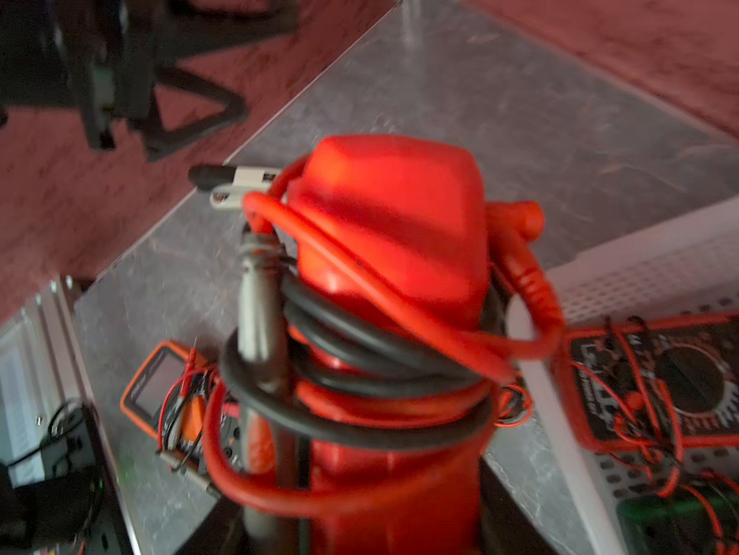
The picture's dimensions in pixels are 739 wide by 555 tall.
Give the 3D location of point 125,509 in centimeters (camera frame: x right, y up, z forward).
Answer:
(-27.5, -24.3, 34.8)

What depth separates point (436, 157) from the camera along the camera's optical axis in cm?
6.4

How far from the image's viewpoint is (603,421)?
0.237 m

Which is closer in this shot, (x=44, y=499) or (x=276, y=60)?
(x=44, y=499)

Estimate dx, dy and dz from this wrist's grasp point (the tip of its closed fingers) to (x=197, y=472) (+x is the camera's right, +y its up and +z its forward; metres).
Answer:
(-0.160, -0.121, 0.195)

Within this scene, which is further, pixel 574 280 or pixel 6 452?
pixel 6 452

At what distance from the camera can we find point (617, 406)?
23.8 centimetres

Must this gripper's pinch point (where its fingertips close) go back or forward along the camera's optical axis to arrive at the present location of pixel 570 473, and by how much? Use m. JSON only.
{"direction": "forward", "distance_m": 0.087}

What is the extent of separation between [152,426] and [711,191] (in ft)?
1.945

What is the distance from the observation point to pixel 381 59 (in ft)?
1.484

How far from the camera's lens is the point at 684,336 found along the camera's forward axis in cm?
24.2

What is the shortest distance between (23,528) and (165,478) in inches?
4.28

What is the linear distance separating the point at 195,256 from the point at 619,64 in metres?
0.580

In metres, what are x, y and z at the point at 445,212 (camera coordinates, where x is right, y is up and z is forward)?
(0.014, 0.012, 0.060)

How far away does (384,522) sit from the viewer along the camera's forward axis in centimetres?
5.8

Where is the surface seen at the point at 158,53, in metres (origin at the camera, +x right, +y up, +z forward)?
(-0.083, 0.082, 0.119)

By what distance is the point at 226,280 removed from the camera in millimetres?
405

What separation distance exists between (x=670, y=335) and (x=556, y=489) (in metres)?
0.147

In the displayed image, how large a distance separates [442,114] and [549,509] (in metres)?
0.403

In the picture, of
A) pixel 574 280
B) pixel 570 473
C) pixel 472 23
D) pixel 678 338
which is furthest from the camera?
pixel 472 23

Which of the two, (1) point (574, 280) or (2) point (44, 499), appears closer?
(1) point (574, 280)

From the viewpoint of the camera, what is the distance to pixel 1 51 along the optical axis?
11.5 centimetres

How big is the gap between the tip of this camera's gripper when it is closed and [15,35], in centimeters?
19.2

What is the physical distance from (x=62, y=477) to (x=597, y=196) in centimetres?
64.6

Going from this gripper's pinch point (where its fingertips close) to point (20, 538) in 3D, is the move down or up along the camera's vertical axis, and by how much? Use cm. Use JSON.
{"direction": "down", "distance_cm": 16.6}

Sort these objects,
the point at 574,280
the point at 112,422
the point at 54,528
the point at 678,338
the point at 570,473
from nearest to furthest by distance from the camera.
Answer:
1. the point at 570,473
2. the point at 574,280
3. the point at 678,338
4. the point at 54,528
5. the point at 112,422

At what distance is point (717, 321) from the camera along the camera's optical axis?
24.1 centimetres
